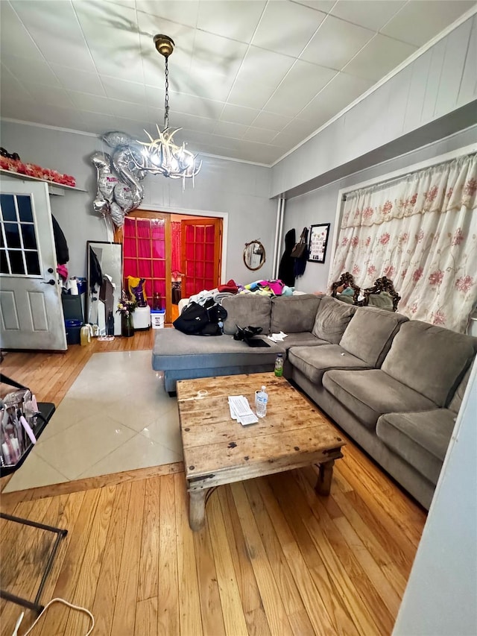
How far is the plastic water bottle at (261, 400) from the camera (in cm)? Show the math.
Edge pixels: (261, 386), (261, 418)
Physical span ~ 21.0 cm
Span in pixels = 418 - 386 = 32 px
Focal length ~ 260 px
Depth = focal length * physical span / span in pixels = 260 * 21.0 / 32 = 170.6 cm
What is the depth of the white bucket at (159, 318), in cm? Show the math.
Edge pixels: (158, 310), (158, 329)
Physical span ~ 32.7 cm
Span in pixels = 329 - 310 = 19 px
Depth = focal length * physical span / span in pixels = 260 * 32.7 / 19 = 447.5 cm
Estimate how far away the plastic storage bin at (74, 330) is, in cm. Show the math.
Edge pixels: (74, 319), (74, 345)
Physical span ~ 36.1 cm
Span in pixels = 345 - 319 = 26 px
Depth = focal length * physical span / span in pixels = 260 * 36.1 / 26 = 361.0 cm
